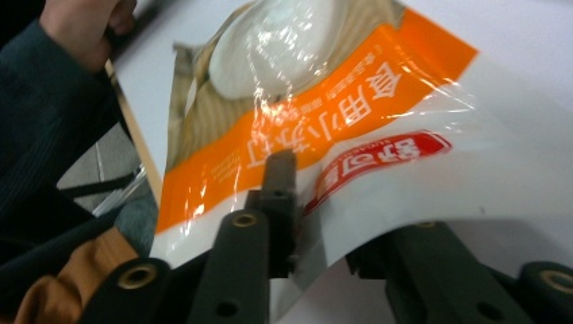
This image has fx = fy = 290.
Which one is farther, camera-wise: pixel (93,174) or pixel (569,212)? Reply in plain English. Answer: Between pixel (93,174) and pixel (569,212), the object deeper in the scene is pixel (93,174).
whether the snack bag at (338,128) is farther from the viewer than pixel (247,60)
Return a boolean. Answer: false
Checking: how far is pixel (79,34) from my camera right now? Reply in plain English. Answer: Pixel (79,34) sits 0.269 m from the camera.
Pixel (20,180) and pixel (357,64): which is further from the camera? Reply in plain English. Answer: As for pixel (20,180) and pixel (357,64), the farther away is pixel (20,180).
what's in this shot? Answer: A black gripper is at a shiny white and orange packet with Chinese writing on a pale tabletop, with a person in dark sleeves partly visible at the left.
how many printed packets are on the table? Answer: There is one printed packet.
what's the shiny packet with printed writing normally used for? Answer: Packaging a food product
